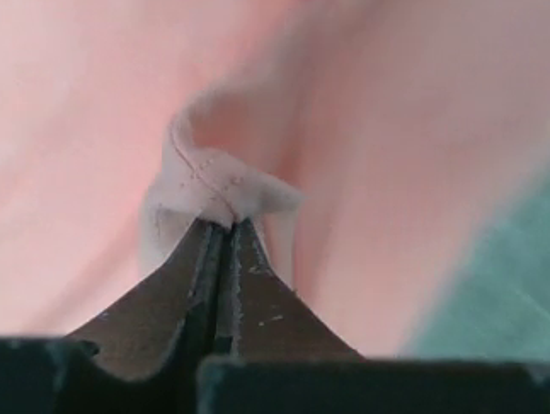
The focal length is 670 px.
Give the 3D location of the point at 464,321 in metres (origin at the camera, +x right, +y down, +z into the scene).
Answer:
(0.066, 0.040, 0.240)

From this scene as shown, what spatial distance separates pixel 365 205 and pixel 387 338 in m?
0.052

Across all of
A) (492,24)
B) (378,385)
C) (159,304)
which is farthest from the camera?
(492,24)

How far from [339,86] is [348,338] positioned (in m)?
0.092

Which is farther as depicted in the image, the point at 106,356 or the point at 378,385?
the point at 106,356

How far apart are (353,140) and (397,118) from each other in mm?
16

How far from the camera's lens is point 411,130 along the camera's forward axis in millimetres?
212

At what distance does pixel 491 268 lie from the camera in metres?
0.230

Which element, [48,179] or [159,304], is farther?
[48,179]

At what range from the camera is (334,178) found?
0.221 m

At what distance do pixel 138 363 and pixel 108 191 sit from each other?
167 mm

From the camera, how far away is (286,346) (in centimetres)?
7.9

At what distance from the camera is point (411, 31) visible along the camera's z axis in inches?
7.85

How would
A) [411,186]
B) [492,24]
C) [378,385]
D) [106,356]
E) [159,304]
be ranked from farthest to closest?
[411,186], [492,24], [159,304], [106,356], [378,385]

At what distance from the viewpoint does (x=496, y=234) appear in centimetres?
22.5

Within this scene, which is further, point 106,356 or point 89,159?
point 89,159

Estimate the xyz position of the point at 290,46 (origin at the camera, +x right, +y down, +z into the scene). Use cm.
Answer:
(0.5, -5.0, 20.4)

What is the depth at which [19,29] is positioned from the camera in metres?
0.210

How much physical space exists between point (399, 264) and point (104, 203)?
0.342 ft

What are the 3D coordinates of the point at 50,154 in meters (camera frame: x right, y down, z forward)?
(-0.078, -0.018, 0.227)

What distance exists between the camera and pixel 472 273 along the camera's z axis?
0.759 ft

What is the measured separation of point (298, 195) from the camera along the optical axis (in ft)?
0.695

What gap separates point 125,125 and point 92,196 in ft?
0.098
